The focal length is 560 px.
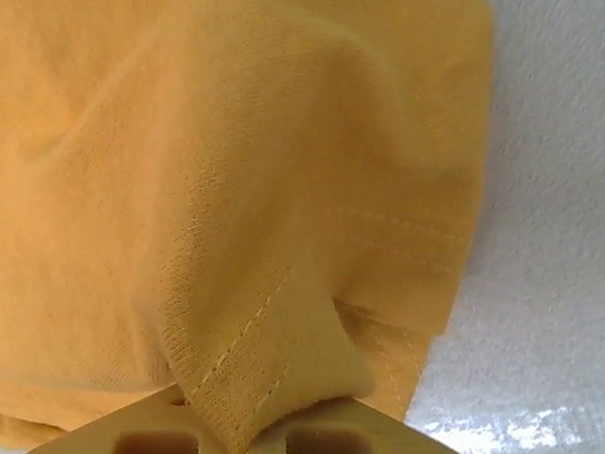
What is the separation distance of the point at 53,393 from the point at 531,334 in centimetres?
11.0

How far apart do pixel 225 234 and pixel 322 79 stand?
0.092ft

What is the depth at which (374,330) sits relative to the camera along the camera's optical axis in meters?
0.117

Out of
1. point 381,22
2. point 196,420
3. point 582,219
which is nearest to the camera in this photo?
point 196,420

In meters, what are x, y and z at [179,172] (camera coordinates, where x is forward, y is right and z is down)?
(0.076, -0.017, -0.008)

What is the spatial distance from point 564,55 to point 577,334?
58mm

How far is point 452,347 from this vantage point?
0.442ft

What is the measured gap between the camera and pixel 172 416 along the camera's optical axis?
7.5cm

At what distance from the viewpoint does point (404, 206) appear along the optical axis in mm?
108

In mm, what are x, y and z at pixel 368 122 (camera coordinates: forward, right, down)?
(94, 11, -17)

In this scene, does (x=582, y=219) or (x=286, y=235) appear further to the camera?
(x=582, y=219)

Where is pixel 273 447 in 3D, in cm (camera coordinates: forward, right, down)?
(6.9, -0.4, 2.6)

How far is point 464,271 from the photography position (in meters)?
0.131

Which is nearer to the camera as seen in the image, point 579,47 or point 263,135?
point 263,135

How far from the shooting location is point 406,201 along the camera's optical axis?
0.353ft

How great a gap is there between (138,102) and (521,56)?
0.079 meters

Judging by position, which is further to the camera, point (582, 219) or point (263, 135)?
point (582, 219)

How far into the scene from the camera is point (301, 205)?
0.296 ft

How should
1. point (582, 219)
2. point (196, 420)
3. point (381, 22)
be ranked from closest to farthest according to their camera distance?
1. point (196, 420)
2. point (381, 22)
3. point (582, 219)

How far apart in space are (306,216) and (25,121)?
0.064 metres

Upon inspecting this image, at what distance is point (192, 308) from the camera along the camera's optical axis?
0.073 metres

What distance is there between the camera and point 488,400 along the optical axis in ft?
0.442
